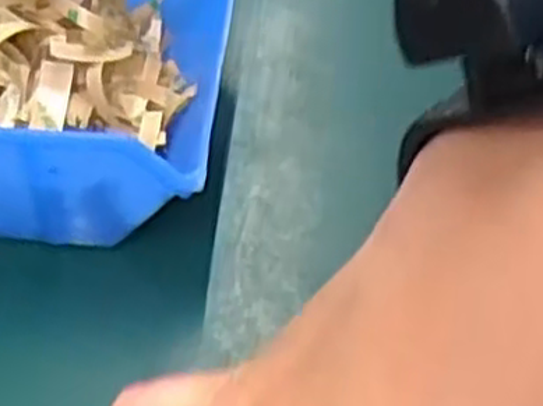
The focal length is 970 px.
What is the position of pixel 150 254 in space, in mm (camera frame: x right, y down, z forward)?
(-40, 17, 319)

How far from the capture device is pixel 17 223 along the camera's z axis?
0.307m

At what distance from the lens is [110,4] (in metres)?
0.343

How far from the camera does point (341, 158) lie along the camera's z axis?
0.337 metres

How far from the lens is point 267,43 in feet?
1.225

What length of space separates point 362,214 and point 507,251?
0.374ft

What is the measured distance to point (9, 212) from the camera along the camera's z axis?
30.1 centimetres

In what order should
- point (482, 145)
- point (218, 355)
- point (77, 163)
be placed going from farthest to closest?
point (218, 355) → point (77, 163) → point (482, 145)

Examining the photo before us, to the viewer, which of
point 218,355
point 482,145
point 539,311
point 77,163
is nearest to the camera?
point 539,311

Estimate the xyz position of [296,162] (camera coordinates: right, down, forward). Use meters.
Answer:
(0.009, -0.014, 0.340)

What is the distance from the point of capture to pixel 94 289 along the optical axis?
0.311 metres

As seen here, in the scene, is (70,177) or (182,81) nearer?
(70,177)

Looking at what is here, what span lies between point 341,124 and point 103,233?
0.095m

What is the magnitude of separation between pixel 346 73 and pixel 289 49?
2.5cm

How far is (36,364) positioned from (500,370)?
154 millimetres

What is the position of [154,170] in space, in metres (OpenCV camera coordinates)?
(-0.033, -0.009, 0.271)

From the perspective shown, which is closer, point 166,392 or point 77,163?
point 166,392

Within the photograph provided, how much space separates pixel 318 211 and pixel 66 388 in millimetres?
100

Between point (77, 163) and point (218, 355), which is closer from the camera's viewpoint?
point (77, 163)

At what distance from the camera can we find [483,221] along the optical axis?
8.54 inches

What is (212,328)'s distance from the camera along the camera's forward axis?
0.307m

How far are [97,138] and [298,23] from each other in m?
0.145

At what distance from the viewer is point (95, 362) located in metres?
0.297
